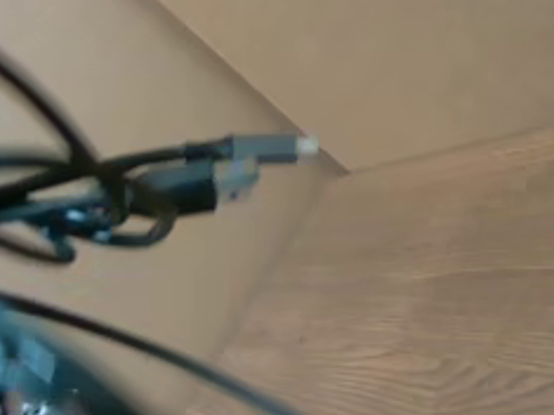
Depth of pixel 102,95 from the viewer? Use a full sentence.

The estimated depth of pixel 102,95 from the camera is 102.6 cm.

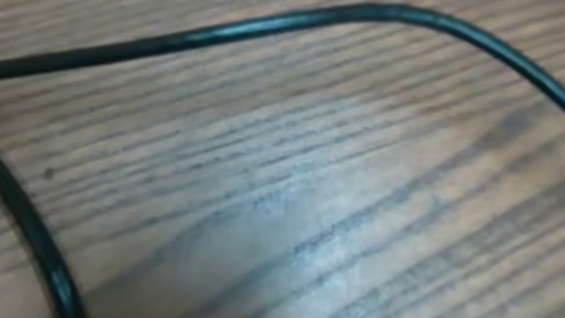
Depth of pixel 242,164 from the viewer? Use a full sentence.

The estimated depth of pixel 242,164 from the camera is 15.8 cm.

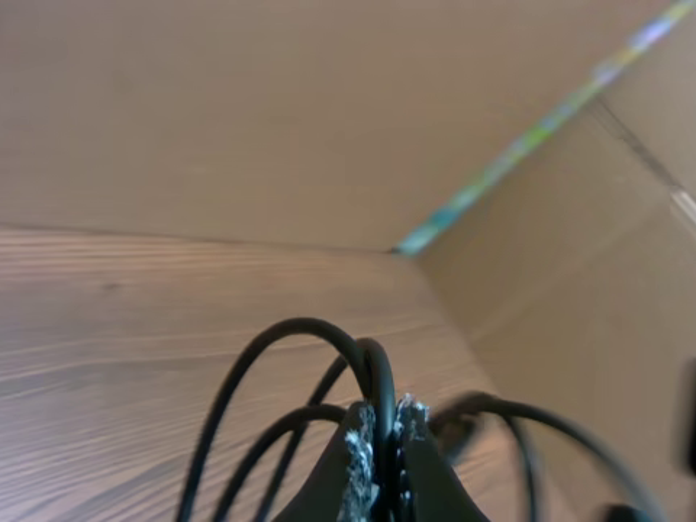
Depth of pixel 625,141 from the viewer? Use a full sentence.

The estimated depth of pixel 625,141 from the camera is 72.2 cm.

